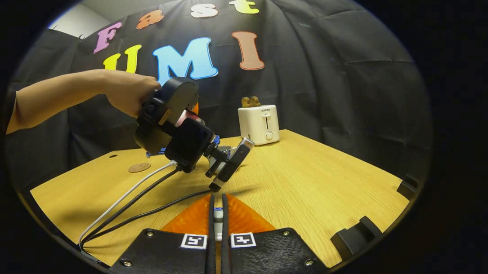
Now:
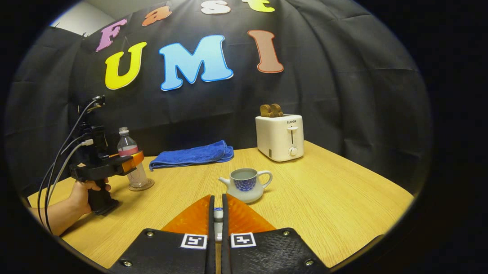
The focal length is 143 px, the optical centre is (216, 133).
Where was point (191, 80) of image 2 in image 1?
[182, 78]
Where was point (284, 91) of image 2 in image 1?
[265, 86]
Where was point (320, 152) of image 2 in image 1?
[297, 138]
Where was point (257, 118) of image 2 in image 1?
[239, 109]
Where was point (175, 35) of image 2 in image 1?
[167, 38]
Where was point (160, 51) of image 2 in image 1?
[153, 53]
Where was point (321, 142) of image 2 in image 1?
[300, 130]
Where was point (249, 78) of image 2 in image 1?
[233, 75]
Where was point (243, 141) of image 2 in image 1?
[229, 131]
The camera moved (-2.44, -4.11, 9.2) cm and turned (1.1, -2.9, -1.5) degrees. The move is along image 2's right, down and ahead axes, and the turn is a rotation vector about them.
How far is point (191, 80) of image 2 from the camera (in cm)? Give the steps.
Match in image 1: (182, 78)
Lens distortion: too large to triangulate
Depth ≈ 61.6 cm
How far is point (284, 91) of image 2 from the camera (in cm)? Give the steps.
Match in image 1: (265, 86)
Lens distortion: too large to triangulate
Depth ≈ 62.1 cm
